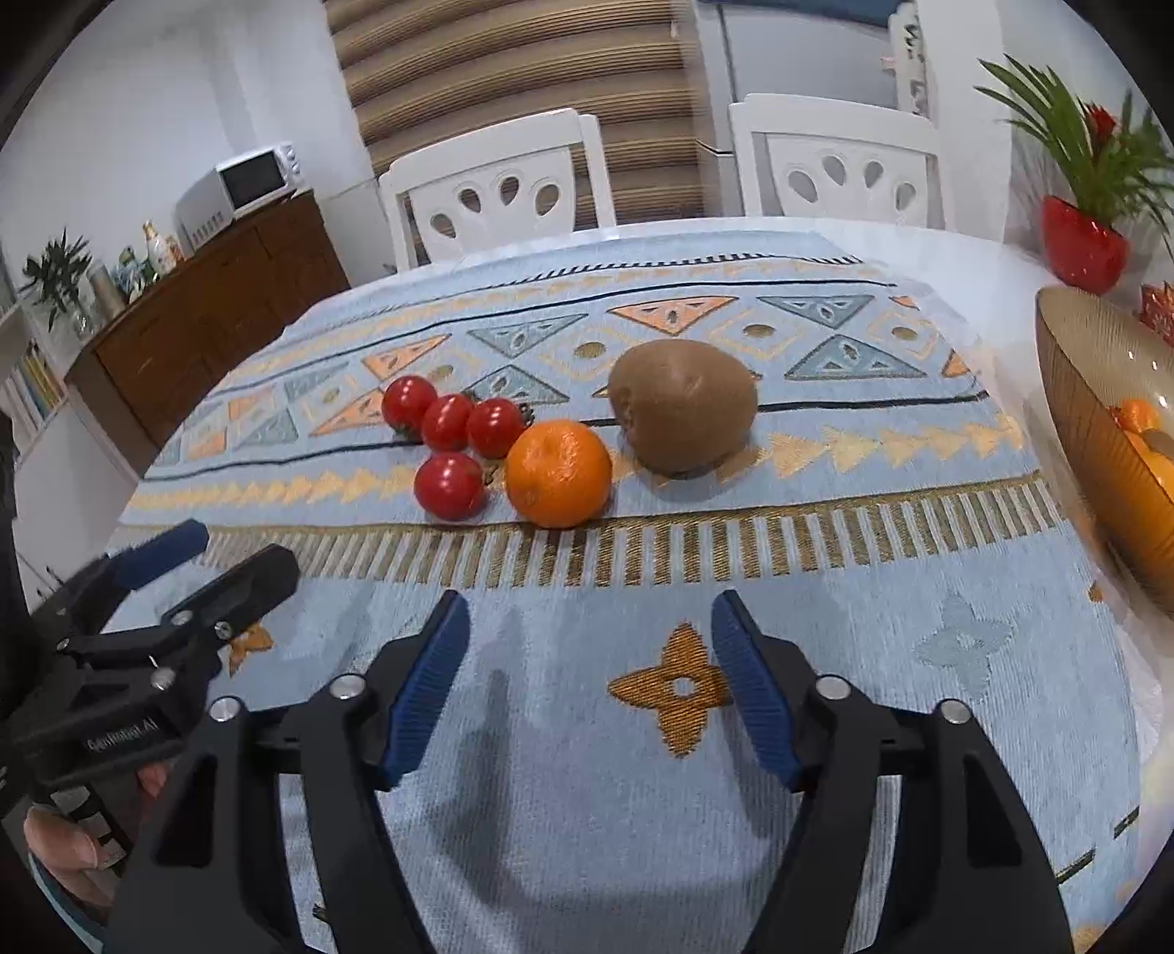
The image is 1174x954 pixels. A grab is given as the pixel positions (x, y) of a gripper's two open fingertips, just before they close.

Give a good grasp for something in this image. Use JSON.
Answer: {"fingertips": [[409, 500], [503, 488]]}

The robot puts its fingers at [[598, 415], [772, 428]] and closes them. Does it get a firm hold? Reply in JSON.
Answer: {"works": true}

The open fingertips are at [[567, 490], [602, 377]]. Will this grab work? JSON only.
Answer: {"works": false, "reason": "slips"}

